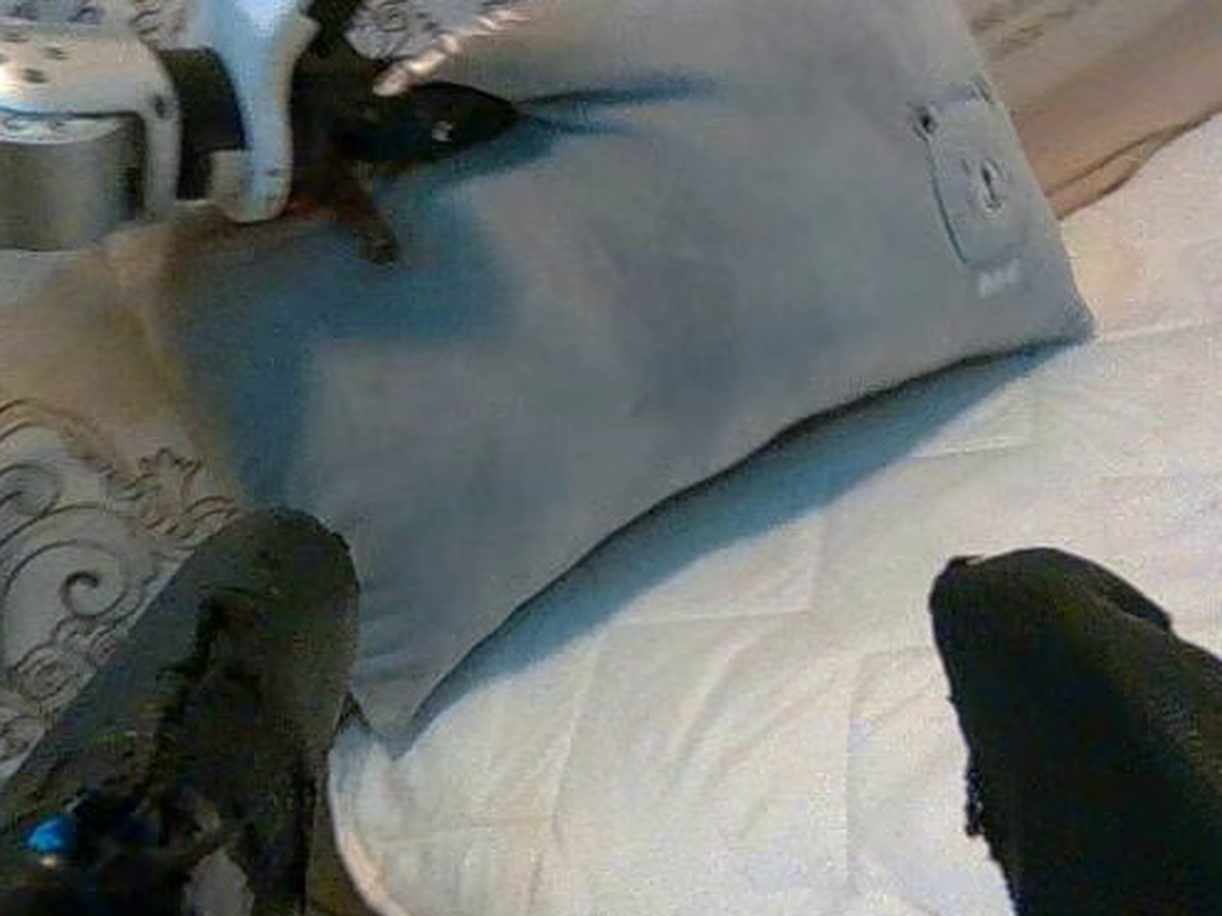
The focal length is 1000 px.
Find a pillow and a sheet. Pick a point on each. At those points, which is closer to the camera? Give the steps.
Pillow: pixel (759, 211), depth ≈ 40.6 cm
Sheet: pixel (665, 853), depth ≈ 34.5 cm
Comparison: 34.5 < 40.6
Closer: sheet
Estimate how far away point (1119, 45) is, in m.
0.661
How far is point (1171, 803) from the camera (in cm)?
6.5
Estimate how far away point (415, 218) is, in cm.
38.8
